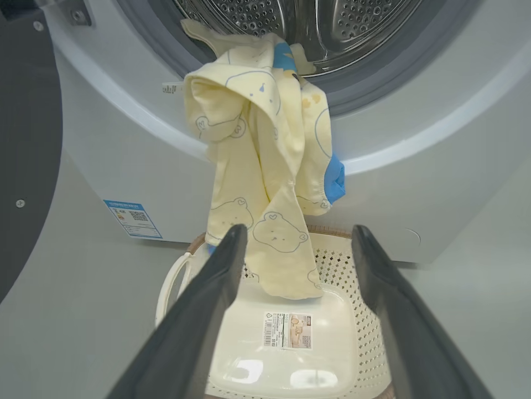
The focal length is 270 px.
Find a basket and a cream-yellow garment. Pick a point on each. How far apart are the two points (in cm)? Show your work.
Basket: pixel (339, 369), depth ≈ 39.9 cm
Cream-yellow garment: pixel (245, 110), depth ≈ 28.7 cm
Offset in the image plane ≈ 37.0 cm
Depth offset = 39.9 - 28.7 = 11.2 cm
Total distance = √(offset in the image plane² + depth offset²) = √(37.0² + 11.2²) = 38.7 cm
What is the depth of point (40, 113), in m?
0.224
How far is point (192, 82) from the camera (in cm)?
25.7
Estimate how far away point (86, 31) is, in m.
0.253
